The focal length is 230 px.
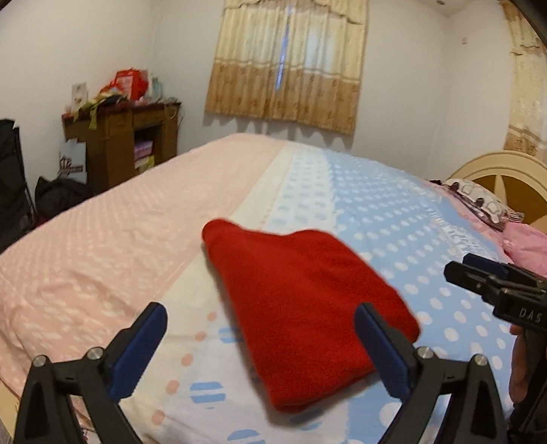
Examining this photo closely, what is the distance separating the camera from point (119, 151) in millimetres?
1358

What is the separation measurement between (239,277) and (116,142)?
166.2cm

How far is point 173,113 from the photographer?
199.3 centimetres

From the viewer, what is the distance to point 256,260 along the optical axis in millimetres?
229

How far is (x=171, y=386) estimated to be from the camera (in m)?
0.142

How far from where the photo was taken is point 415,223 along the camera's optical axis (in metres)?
0.586

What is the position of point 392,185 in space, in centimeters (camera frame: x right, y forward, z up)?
(53.4, 92.7, 17.1)

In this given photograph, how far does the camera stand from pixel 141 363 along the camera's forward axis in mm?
68

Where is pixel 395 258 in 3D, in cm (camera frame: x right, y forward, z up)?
(23.9, 39.9, -6.6)

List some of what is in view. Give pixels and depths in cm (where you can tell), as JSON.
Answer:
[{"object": "bed", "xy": [115, 245], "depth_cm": 28.9}, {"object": "cream headboard", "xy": [510, 170]}, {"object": "cluttered wooden desk", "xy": [122, 140], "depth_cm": 136.6}, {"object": "red knitted garment", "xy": [303, 302], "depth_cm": 18.1}]

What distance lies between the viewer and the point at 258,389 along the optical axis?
15.9 cm

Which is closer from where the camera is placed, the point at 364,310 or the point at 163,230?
the point at 364,310

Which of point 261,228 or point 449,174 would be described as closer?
point 261,228

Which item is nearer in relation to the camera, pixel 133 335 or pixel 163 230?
pixel 133 335

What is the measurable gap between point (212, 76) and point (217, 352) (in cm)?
241.0

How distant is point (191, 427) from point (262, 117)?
2.287 meters

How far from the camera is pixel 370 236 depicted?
463 millimetres

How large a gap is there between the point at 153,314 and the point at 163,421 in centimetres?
12.0
